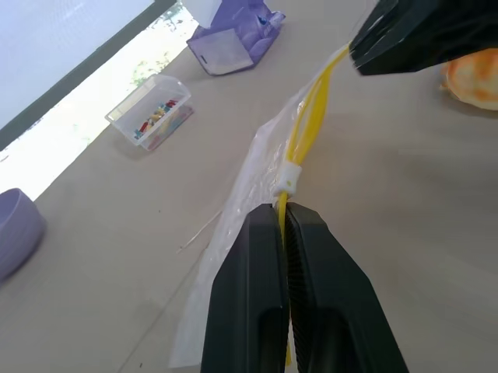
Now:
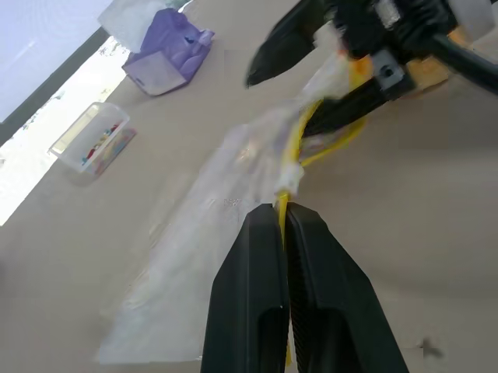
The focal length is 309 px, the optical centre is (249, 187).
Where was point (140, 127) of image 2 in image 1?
[198, 106]
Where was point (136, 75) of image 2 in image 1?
[201, 52]
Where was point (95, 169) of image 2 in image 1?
[149, 144]
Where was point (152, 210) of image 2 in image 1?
[210, 199]
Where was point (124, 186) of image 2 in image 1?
[179, 167]
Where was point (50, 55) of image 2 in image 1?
[112, 19]
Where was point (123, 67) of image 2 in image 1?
[188, 41]
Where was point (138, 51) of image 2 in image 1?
[208, 27]
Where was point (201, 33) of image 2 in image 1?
[273, 14]
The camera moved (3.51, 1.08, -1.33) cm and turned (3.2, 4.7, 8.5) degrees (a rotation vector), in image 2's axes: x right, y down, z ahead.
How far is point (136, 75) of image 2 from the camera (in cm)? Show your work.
In image 1: (201, 52)
Lens distortion: small
Corrected for the turn = (201, 52) rotated by (-3.2, -4.7, -8.5) degrees = (158, 80)
Parallax in x = 158 − 136 = 22 px
Pixels from centre = 158 − 249 = -91 px
Depth = (focal length × move right − pixels from centre × move ahead) / parallax = (309 × 3.51 − (-91) × (-1.33)) / 22 = (1084.59 − 121.03) / 22 = 963.56 / 22 = 43.8 cm
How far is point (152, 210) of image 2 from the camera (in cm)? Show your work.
In image 1: (210, 199)
Lens distortion: small
Corrected for the turn = (210, 199) rotated by (-3.2, -4.7, -8.5) degrees = (187, 224)
Parallax in x = 187 − 152 = 35 px
Pixels from centre = 187 − 249 = -62 px
Depth = (focal length × move right − pixels from centre × move ahead) / parallax = (309 × 3.51 − (-62) × (-1.33)) / 35 = (1084.59 − 82.46) / 35 = 1002.13 / 35 = 28.6 cm
